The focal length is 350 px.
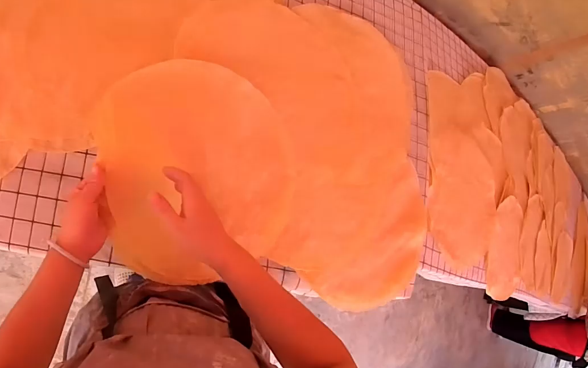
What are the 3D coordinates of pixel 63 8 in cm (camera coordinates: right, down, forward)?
(-37.5, -33.7, 46.9)

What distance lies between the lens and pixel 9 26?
0.417 metres

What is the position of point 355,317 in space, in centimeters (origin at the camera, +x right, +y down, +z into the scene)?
(32.3, 62.1, 160.1)

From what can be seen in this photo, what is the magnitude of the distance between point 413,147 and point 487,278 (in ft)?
1.868

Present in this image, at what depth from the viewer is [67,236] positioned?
0.356 meters

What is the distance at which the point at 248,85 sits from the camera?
0.608m

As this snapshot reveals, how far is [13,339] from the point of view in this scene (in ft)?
0.829

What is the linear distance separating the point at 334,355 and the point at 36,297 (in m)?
0.360

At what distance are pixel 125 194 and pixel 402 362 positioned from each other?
1.953 meters

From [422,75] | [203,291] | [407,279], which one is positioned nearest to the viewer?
[203,291]

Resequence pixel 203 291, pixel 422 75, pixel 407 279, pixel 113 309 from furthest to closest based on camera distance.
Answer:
pixel 422 75, pixel 407 279, pixel 203 291, pixel 113 309

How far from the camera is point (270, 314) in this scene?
38.4cm

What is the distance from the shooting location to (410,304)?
5.997ft

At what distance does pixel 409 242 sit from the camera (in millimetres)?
770

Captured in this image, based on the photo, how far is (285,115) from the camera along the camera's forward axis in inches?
25.00

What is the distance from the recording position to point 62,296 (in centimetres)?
32.5

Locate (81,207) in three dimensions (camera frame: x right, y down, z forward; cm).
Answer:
(-25.7, 2.4, 37.1)

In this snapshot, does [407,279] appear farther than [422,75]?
No

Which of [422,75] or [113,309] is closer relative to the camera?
[113,309]

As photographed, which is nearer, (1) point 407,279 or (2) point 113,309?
(2) point 113,309

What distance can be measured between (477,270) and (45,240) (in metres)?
1.154

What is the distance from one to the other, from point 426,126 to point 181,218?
70.3 cm

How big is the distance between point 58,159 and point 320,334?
46.7cm
